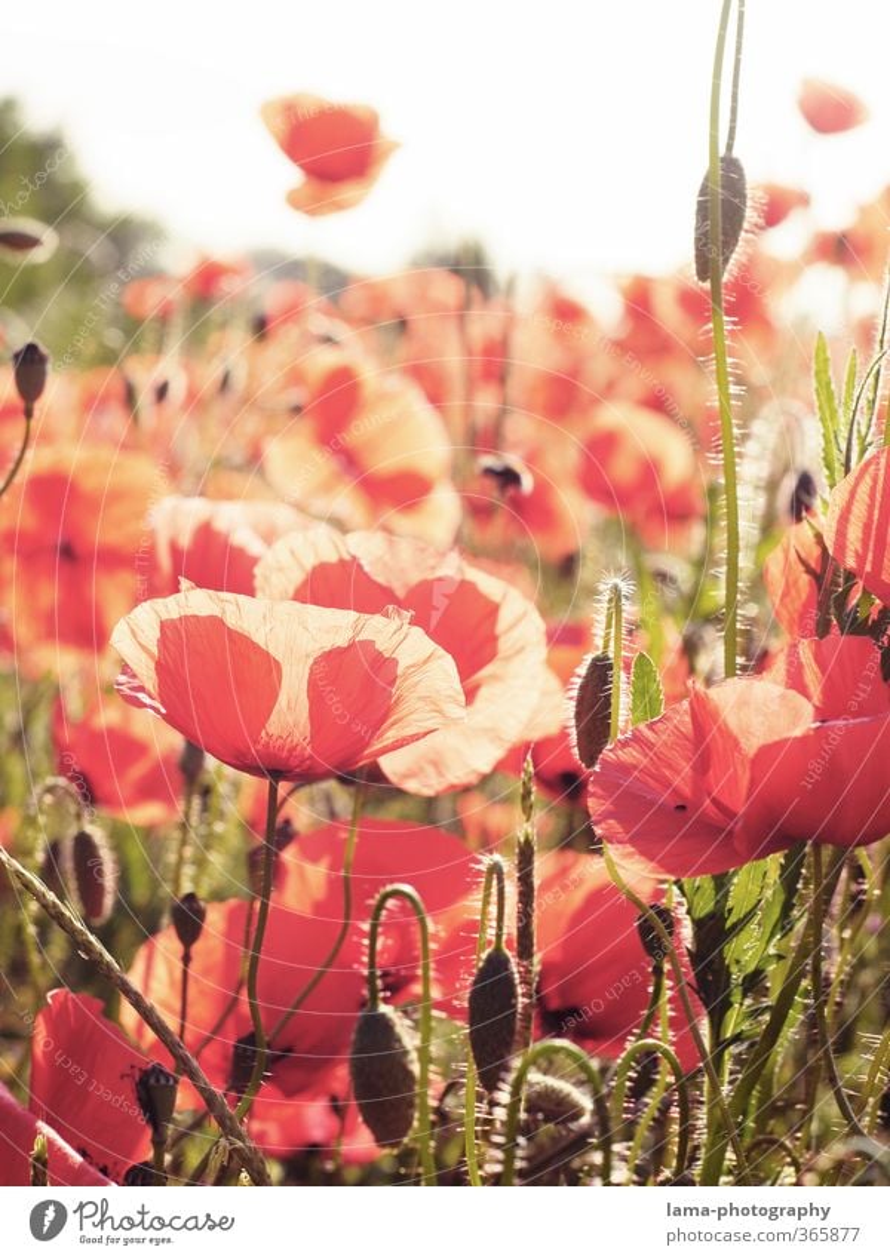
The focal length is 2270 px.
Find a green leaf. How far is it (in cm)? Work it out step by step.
Location: (826, 410)
Edges: (821, 332), (832, 488)
Span in the image = √((832 − 821)² + (488 − 332)²) = 156 px
True span ≈ 2.6 cm
Depth = focal length × true span / span in the image = 2270 × 2.6 / 156 = 37.8 cm
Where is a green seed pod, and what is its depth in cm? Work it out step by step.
Location: (384, 1074)
Edges: (380, 1006), (390, 1145)
Span in the image = √((390 − 380)² + (1145 − 1006)²) = 139 px
True span ≈ 2.3 cm
Depth = focal length × true span / span in the image = 2270 × 2.3 / 139 = 37.6 cm
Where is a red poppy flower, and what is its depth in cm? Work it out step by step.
Location: (284, 681)
Edges: (111, 642), (462, 708)
Span in the image = √((462 − 111)² + (708 − 642)²) = 357 px
True span ≈ 5.6 cm
Depth = focal length × true span / span in the image = 2270 × 5.6 / 357 = 35.6 cm
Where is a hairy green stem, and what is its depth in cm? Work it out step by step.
Location: (424, 1009)
Edges: (392, 884), (433, 1184)
Span in the image = √((433 − 392)² + (1184 − 884)²) = 303 px
True span ≈ 4.9 cm
Depth = focal length × true span / span in the image = 2270 × 4.9 / 303 = 36.7 cm
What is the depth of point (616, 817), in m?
0.336
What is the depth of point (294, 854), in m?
0.448
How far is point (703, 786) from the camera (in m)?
0.338
